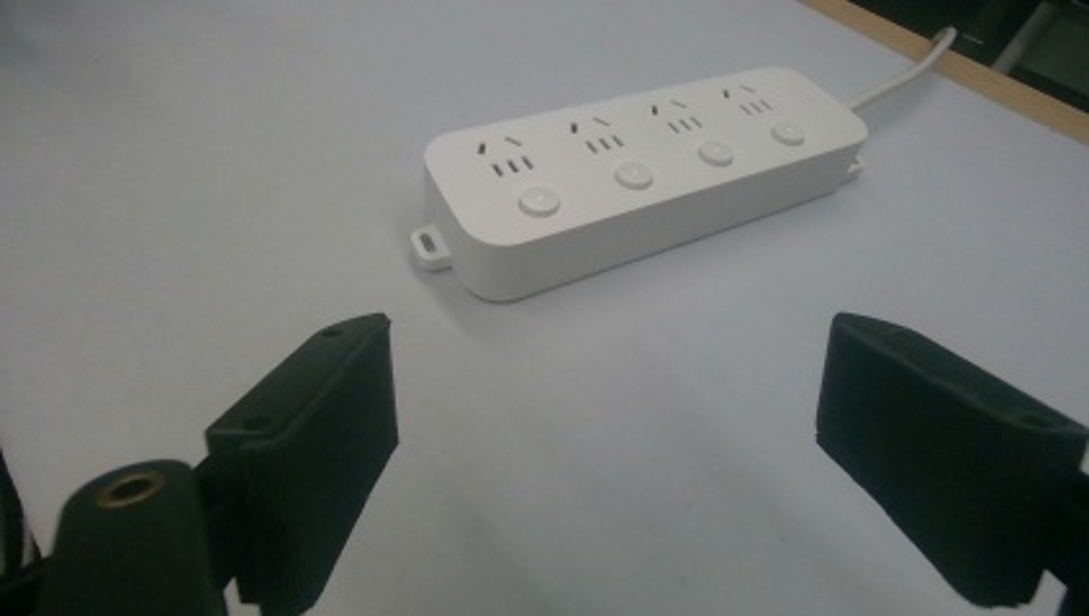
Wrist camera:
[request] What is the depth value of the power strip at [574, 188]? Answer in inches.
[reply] It's roughly 8.3 inches from the lens.
